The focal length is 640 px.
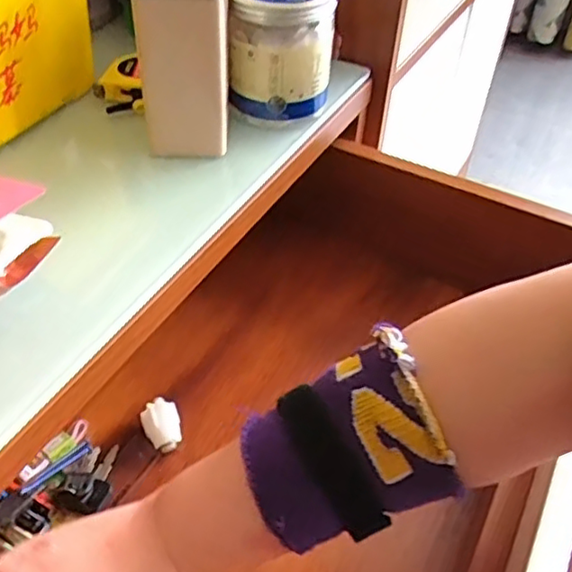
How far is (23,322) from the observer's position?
37.7 cm

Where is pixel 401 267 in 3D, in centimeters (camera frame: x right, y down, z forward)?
(11.9, -1.9, 66.1)

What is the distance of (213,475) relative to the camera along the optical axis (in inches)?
12.07

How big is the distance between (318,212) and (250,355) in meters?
0.17

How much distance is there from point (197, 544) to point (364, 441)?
0.316ft

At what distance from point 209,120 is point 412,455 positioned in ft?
0.97

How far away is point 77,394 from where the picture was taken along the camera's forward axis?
1.200ft

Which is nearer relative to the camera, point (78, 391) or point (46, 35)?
point (78, 391)

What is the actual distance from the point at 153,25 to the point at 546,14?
1342mm

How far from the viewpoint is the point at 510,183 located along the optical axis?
1.43 meters

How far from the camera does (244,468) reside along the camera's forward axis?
29.9 centimetres

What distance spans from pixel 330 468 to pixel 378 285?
403 mm

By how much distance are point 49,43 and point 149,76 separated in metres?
0.13

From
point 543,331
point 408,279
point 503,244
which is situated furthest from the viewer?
point 408,279

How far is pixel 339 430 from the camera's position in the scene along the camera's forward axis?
29.1cm

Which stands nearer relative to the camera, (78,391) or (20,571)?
(20,571)

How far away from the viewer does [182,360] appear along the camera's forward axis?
0.57 metres

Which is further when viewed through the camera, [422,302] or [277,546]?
[422,302]

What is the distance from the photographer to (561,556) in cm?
64.8

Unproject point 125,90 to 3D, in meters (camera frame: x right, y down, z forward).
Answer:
(-0.137, -0.167, 0.541)

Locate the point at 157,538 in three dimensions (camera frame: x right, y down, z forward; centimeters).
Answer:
(-6.2, 12.2, 30.2)

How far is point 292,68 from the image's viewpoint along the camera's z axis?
1.587 feet

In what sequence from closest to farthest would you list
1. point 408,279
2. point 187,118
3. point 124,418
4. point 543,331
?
point 543,331, point 187,118, point 124,418, point 408,279
